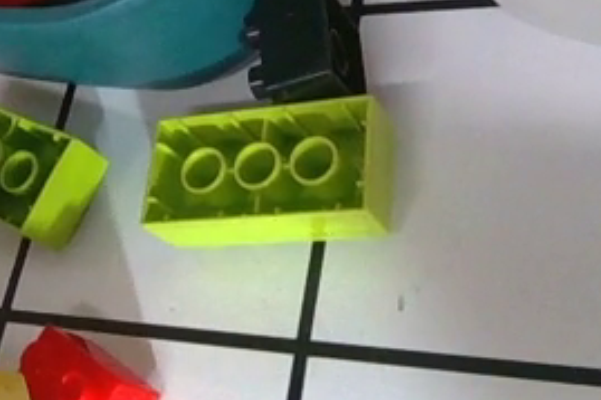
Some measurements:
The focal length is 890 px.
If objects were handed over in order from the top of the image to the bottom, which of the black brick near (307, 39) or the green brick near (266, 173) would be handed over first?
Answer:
the black brick
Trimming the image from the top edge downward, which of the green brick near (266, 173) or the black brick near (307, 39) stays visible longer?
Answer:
the green brick
